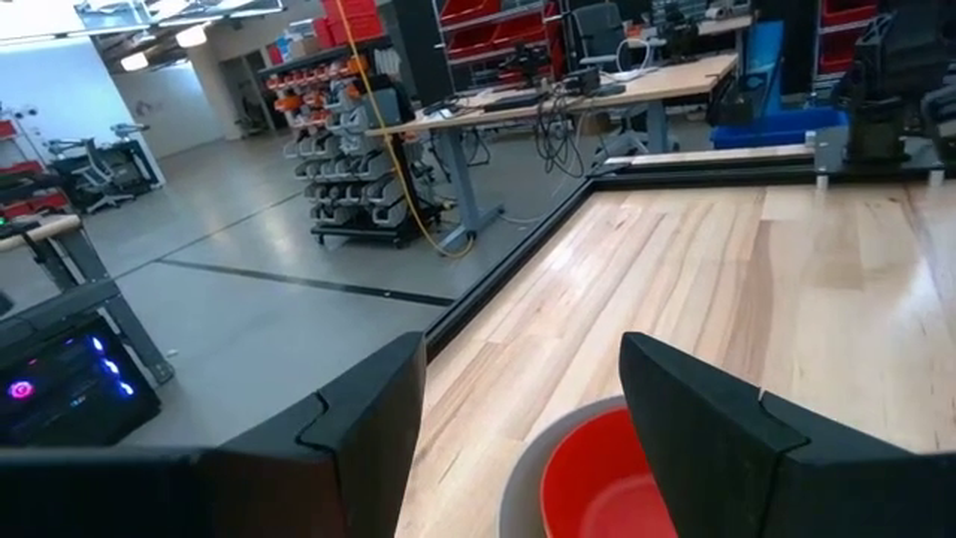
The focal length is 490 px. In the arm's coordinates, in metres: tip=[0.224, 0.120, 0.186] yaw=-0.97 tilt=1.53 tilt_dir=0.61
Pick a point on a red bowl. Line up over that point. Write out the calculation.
Red bowl: at (602, 501)
Spot straight below the gripper: below the image
Error right in the image ≈ 0.021 m
Error up in the image ≈ 0.105 m
Image right, in the arm's axes = (cos(yaw), sin(yaw)) = (cos(-0.97), sin(-0.97)) = (0.565, -0.825)
Image up, in the arm's axes = (-sin(yaw), cos(yaw)) = (0.825, 0.565)
Move = error right * image right + error up * image up = 0.021 * (0.565, -0.825) + 0.105 * (0.825, 0.565) = (0.098, 0.042) m
Target = tip + move = (0.224, 0.120) + (0.098, 0.042) = (0.322, 0.162) m
Distance to move = sqrt(0.098^2 + 0.042^2) = 0.107 m
Lined up before moving (within 0.02 m)? 0.107 >= 0.02, so no
